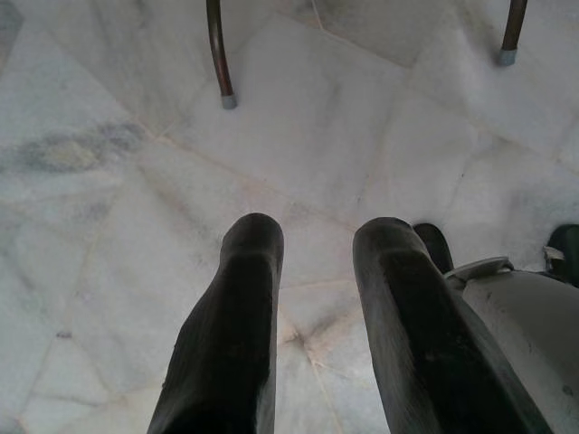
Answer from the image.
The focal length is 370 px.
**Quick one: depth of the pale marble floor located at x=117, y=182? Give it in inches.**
25.6 in

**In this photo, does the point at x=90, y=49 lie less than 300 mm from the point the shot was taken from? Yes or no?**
no

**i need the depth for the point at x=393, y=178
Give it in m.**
0.593 m

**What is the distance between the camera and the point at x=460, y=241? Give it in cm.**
58.4 cm

